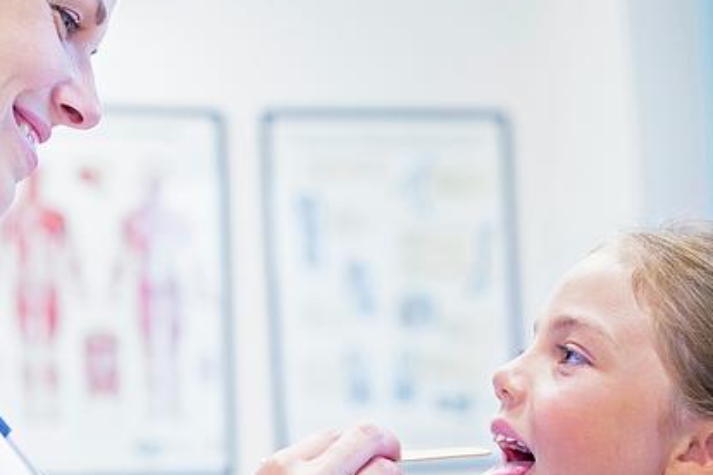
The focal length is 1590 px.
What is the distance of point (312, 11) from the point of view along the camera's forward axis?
4.27 meters

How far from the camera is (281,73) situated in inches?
167

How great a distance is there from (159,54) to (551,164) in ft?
3.59

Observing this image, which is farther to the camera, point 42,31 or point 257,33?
point 257,33

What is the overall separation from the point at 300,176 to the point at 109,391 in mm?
750

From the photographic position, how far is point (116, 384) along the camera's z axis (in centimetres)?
398

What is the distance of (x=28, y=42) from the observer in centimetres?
134

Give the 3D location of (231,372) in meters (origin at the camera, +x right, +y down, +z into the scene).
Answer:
(-0.32, 0.35, 4.08)

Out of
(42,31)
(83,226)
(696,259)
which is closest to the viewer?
(42,31)

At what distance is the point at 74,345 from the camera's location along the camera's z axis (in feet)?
13.0

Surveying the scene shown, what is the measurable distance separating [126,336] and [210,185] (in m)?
0.45

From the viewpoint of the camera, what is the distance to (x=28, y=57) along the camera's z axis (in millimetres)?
1337

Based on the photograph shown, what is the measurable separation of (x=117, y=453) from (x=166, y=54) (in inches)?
40.6

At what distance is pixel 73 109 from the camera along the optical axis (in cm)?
143

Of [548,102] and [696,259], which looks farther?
[548,102]

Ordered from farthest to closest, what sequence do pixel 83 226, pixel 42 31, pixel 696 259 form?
pixel 83 226 → pixel 696 259 → pixel 42 31

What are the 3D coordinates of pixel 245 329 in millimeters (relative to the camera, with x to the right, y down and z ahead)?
(-287, 239, 4120)

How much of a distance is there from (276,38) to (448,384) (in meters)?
1.02

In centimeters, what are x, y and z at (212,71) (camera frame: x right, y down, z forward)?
(-37, -43, 418)

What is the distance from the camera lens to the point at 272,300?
13.6 feet

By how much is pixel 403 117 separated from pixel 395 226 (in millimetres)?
292

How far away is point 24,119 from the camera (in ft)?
4.59
